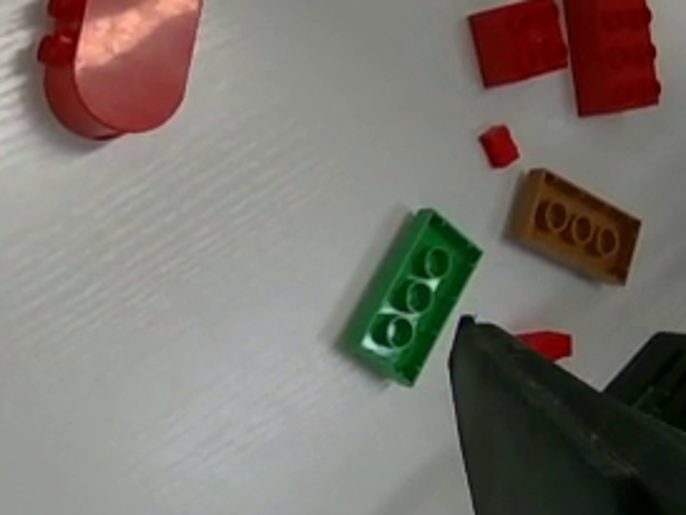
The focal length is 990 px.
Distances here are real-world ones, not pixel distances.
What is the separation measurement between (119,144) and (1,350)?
8.0 centimetres

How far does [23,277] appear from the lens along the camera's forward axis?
0.315m

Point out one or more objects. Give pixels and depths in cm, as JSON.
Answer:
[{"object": "tiny red stud", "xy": [501, 144], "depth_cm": 41.7}]

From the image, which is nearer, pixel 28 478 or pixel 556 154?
pixel 28 478

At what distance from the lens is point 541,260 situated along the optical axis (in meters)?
0.439

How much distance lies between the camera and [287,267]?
1.212 feet

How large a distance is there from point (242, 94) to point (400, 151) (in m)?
0.073

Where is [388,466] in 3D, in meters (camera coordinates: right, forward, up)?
(0.017, 0.398, -0.083)

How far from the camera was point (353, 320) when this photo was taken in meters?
0.387

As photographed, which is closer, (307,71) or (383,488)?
(307,71)

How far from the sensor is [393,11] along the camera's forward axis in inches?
15.46

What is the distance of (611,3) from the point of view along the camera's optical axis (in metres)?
0.433

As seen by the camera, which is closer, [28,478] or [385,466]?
[28,478]

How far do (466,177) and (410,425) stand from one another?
105 millimetres

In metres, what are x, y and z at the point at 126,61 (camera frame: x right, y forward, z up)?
(-0.068, 0.301, 0.061)

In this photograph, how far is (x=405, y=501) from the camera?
1.323 ft

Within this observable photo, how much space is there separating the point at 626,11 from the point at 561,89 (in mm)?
43

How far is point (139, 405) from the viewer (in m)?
0.339
